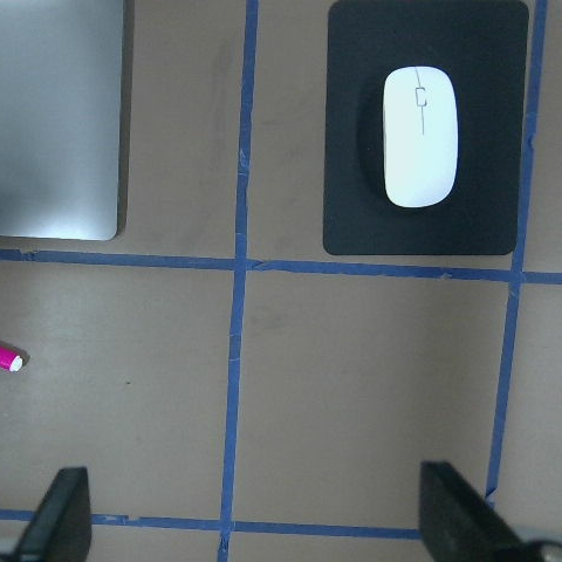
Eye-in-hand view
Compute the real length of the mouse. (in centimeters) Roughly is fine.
11 cm
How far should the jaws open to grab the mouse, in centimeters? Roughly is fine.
6 cm
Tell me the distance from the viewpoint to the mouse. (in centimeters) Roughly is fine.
43 cm
